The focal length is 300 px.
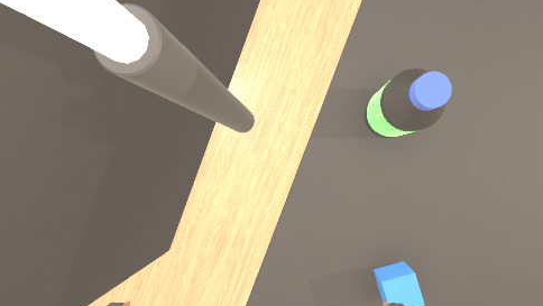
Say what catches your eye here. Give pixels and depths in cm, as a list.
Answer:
- bottle [407, 103]: 26.7 cm
- cube [398, 285]: 33.1 cm

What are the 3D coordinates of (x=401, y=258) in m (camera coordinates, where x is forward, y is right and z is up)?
(0.370, 0.166, -0.134)

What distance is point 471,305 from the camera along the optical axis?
0.359m

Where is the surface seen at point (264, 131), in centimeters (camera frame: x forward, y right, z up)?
(112.6, -2.4, 7.7)

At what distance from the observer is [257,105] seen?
3.712 feet

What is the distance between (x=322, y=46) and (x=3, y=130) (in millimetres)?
960

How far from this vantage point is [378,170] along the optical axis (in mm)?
376

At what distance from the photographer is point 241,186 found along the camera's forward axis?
3.702 feet

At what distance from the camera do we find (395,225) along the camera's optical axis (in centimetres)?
37.1

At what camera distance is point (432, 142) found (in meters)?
0.370

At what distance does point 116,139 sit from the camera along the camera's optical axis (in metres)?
0.600

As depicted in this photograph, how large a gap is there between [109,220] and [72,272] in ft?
0.391

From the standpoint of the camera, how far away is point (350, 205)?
378 mm

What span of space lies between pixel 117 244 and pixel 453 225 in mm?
727

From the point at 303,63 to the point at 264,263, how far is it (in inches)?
34.62
